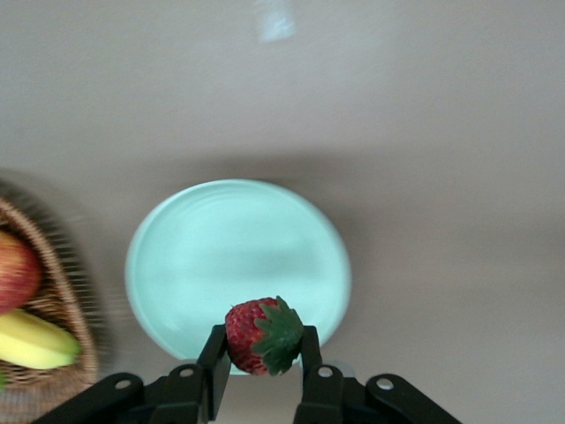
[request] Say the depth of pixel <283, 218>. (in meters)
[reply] 0.313
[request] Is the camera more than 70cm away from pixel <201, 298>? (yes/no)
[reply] No.
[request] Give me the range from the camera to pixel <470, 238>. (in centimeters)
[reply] 32.5
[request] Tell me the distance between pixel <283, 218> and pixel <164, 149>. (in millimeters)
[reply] 121
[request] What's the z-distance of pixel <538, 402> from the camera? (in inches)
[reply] 15.2
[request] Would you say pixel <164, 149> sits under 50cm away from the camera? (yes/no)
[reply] Yes.
